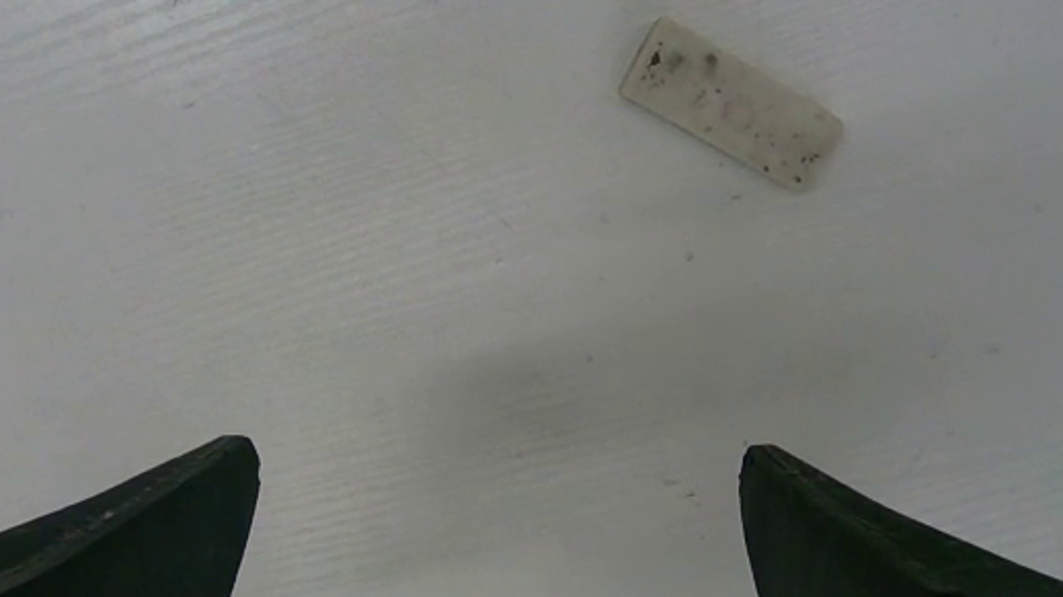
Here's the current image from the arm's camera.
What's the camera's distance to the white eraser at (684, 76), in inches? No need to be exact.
~8 inches
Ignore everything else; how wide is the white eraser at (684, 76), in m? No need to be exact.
~0.02 metres
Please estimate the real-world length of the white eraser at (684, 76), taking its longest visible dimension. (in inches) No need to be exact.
~2 inches
